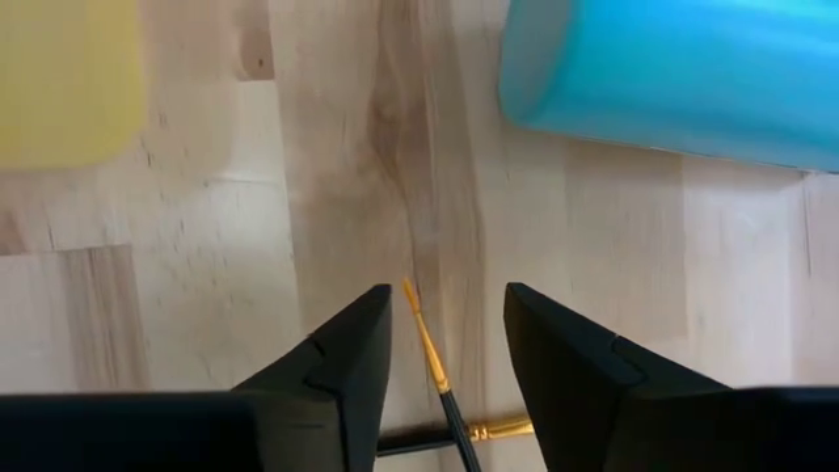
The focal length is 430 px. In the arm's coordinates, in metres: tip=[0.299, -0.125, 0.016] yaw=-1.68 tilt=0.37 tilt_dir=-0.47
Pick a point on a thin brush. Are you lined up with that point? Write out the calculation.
Thin brush: pixel (429, 344)
Where the gripper would land: (439, 290)
Offset right in the image ~ -0.003 m
Offset up in the image ~ -0.016 m
Image right, in the arm's axes = (cos(yaw), sin(yaw)) = (cos(-1.68), sin(-1.68)) = (-0.109, -0.994)
Image up, in the arm's axes = (-sin(yaw), cos(yaw)) = (0.994, -0.109)
Move = offset right * image right + offset up * image up = -0.003 * (-0.109, -0.994) + (-0.016) * (0.994, -0.109) = (-0.016, 0.005) m
Goal = tip + move = (0.299, -0.125) + (-0.016, 0.005) = (0.283, -0.120) m
Distance to move = sqrt((-0.016)**2 + 0.005**2) = 0.017 m
Lined up (within 0.02 m)? 0.017 < 0.02, so yes
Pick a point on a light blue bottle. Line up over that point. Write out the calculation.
Light blue bottle: pixel (669, 72)
Where the gripper would land: (439, 290)
Offset right in the image ~ 0.042 m
Offset up in the image ~ 0.055 m
Image right, in the arm's axes = (cos(yaw), sin(yaw)) = (cos(-1.68), sin(-1.68)) = (-0.109, -0.994)
Image up, in the arm's axes = (-sin(yaw), cos(yaw)) = (0.994, -0.109)
Move = offset right * image right + offset up * image up = 0.042 * (-0.109, -0.994) + 0.055 * (0.994, -0.109) = (0.050, -0.048) m
Goal = tip + move = (0.299, -0.125) + (0.050, -0.048) = (0.349, -0.173) m
Distance to move = sqrt(0.050**2 + (-0.048)**2) = 0.069 m
Lined up to begin with (within 0.02 m)? 0.069 >= 0.02, so no
